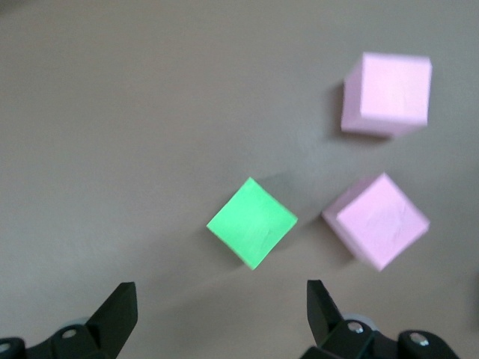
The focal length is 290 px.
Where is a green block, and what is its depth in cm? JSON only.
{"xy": [253, 221], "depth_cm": 26.8}
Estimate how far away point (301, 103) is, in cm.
33.4
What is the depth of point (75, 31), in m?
0.351
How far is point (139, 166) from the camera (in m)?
0.335
